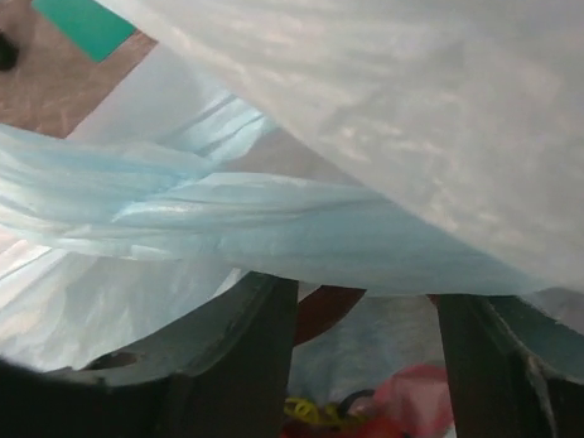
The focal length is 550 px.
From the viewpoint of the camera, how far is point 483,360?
0.292ft

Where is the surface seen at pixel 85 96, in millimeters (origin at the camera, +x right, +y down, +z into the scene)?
(-95, -58, 268)

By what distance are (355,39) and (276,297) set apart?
0.248 ft

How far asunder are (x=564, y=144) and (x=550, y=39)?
33 mm

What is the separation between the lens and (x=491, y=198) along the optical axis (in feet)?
0.47

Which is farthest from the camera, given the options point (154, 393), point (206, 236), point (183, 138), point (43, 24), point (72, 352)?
point (43, 24)

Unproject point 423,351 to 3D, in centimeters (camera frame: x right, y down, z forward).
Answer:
(5.0, 5.0, 20.4)

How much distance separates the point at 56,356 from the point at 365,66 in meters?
0.13

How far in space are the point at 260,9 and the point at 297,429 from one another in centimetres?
14.3

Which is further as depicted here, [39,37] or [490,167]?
[39,37]

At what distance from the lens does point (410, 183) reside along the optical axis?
14.2 centimetres

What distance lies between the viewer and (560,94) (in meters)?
0.15

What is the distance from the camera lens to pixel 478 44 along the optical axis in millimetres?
150

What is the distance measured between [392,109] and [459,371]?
0.07m

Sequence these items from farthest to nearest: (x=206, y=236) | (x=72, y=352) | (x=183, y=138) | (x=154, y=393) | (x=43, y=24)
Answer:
1. (x=43, y=24)
2. (x=72, y=352)
3. (x=183, y=138)
4. (x=206, y=236)
5. (x=154, y=393)

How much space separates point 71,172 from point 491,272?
0.340 ft

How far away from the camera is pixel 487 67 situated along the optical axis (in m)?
0.15

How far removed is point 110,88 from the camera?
263mm

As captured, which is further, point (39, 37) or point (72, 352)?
point (39, 37)

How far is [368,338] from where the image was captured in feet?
0.68

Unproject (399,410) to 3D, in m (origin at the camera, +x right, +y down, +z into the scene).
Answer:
(0.040, 0.071, 0.200)

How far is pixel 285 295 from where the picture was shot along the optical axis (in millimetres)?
130

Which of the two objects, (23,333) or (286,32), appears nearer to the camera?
(286,32)
